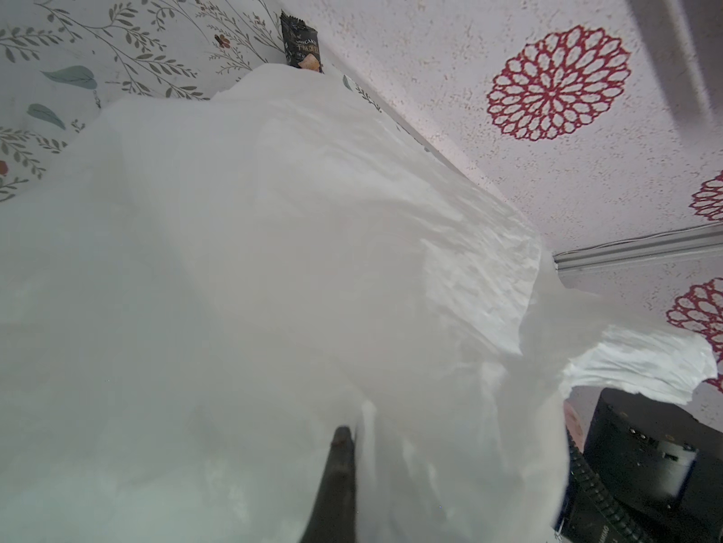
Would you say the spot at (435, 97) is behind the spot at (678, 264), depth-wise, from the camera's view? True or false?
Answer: False.
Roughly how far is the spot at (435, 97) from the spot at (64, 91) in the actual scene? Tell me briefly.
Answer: It comes to 45 cm.
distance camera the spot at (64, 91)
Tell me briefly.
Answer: It's roughly 24 cm from the lens.
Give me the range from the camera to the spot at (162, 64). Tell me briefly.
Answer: Its depth is about 29 cm.
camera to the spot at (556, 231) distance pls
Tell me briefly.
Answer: 71 cm from the camera.
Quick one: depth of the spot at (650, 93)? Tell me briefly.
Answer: About 42 cm.
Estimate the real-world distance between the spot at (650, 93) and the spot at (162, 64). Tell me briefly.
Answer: About 60 cm, straight-line.
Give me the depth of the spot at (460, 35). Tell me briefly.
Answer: 40 cm from the camera.
